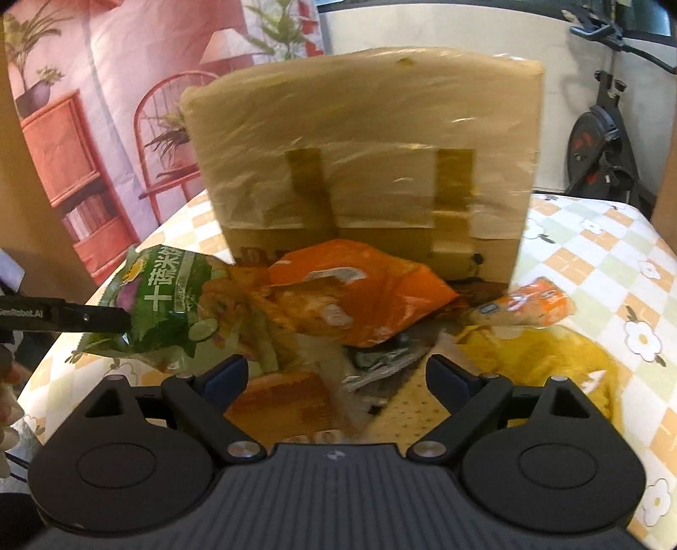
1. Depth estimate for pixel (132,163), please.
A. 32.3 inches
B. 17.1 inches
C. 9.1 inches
A. 32.3 inches
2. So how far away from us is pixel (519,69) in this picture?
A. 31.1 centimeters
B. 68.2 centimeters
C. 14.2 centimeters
C. 14.2 centimeters
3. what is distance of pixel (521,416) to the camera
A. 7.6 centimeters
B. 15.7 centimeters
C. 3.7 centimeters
A. 7.6 centimeters
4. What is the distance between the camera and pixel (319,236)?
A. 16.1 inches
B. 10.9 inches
B. 10.9 inches
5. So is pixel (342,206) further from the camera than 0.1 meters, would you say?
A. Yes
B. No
A. Yes
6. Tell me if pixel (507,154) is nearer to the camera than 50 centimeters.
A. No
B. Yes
B. Yes
